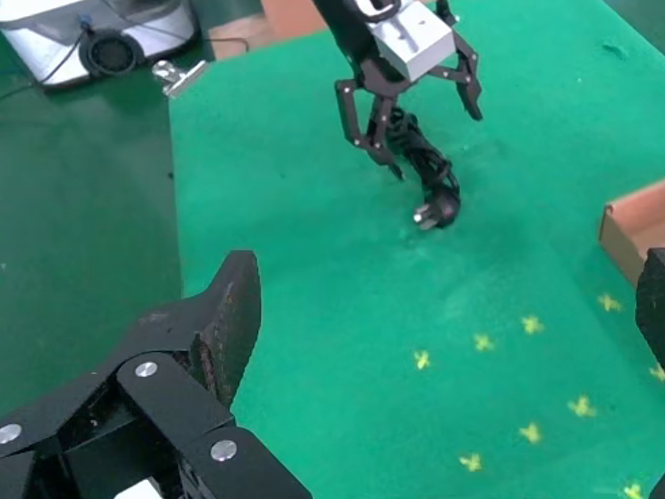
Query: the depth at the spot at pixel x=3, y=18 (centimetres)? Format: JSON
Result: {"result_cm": 200}
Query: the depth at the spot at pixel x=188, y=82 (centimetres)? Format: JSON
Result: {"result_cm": 79}
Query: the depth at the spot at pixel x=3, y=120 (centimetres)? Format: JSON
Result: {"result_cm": 216}
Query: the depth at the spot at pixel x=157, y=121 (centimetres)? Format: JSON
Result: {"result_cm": 205}
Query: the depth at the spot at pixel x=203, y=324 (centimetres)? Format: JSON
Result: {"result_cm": 12}
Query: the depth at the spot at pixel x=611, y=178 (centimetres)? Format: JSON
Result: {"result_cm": 58}
